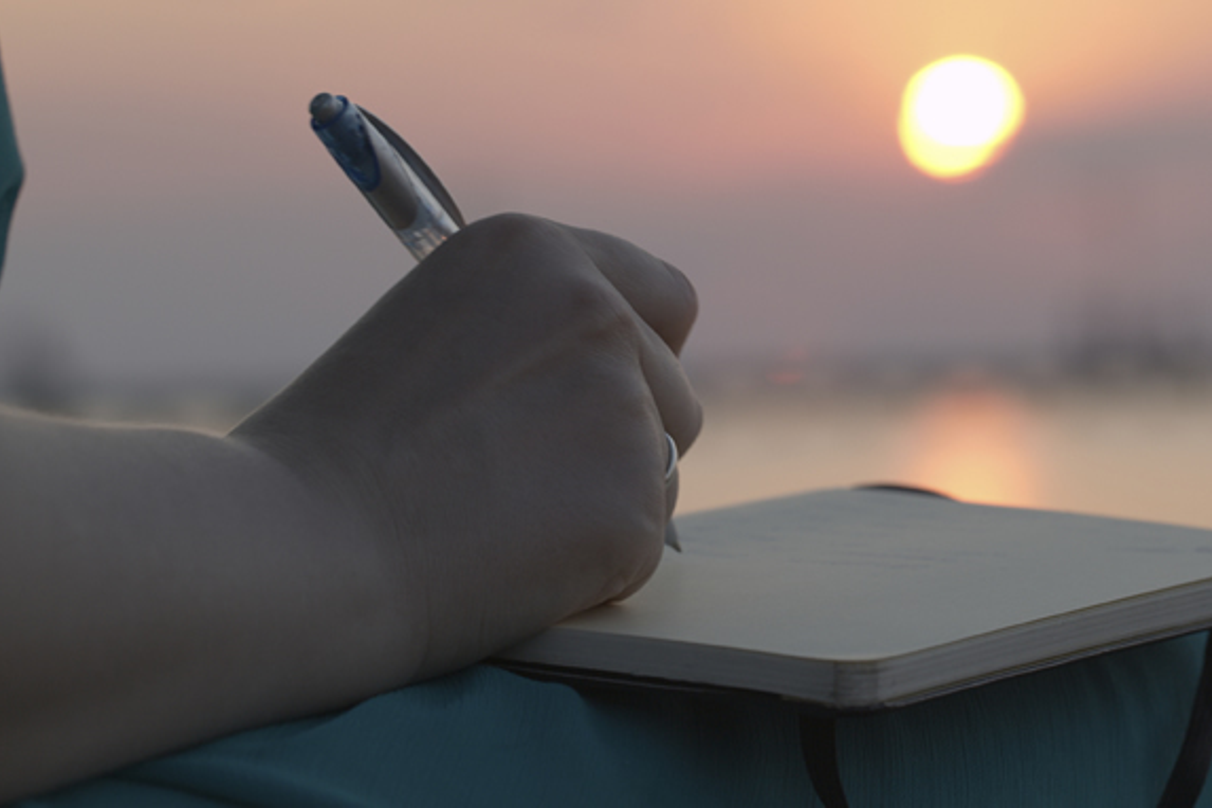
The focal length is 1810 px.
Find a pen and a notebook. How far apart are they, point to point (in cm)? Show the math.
Pen: at (402, 191), depth: about 41.1 cm
Notebook: at (916, 597), depth: about 39.4 cm
Difference in the image plane: about 14.7 cm
Depth difference = 41.1 - 39.4 = 1.7 cm
Straight-line distance = sqrt(difference in the image plane^2 + depth difference^2) = sqrt(14.7^2 + 1.7^2) = 14.8 cm
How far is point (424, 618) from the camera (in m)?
0.349
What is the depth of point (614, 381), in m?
0.379
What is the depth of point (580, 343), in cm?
37.7
